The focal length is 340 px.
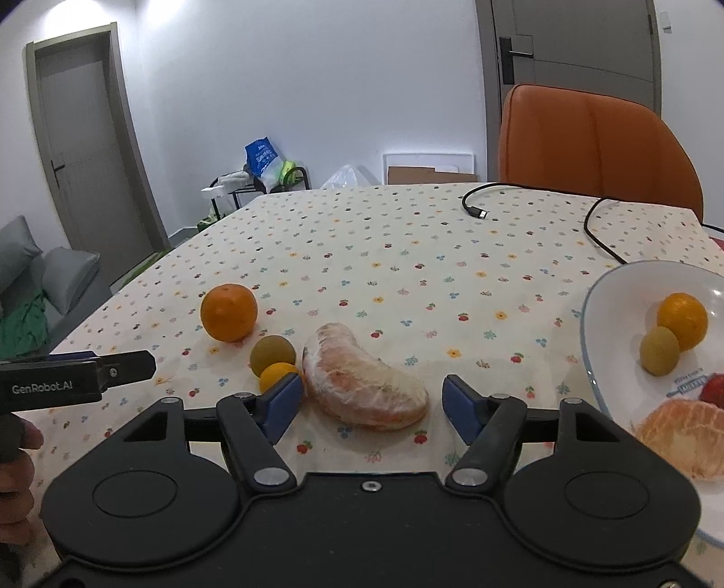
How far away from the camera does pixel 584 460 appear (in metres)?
0.05

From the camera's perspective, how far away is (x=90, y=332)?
25.9 centimetres

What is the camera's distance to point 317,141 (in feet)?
5.60

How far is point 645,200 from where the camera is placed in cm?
47.0

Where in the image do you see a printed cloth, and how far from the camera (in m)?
(407, 253), 0.297 m

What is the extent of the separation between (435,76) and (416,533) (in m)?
1.69

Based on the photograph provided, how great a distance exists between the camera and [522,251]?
279 mm

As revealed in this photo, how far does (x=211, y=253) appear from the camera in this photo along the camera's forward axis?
14.41 inches

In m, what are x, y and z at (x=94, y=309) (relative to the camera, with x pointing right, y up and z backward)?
(-1.253, -0.045, -1.148)

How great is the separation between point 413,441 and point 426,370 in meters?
0.05

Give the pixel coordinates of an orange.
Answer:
(228, 311)

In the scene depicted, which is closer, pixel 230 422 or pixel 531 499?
pixel 531 499

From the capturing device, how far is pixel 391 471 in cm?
13.7

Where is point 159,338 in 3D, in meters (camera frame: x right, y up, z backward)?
(-0.176, -0.032, -0.240)

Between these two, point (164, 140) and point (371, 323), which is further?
point (164, 140)

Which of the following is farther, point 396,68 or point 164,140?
point 164,140

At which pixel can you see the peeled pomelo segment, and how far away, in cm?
[362, 377], 16.3 cm

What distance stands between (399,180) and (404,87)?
481mm

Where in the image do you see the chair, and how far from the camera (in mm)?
(597, 135), 470 mm

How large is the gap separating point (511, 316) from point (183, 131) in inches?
100.79

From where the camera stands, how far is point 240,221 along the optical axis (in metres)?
0.44

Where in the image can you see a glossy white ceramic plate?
[597,289]
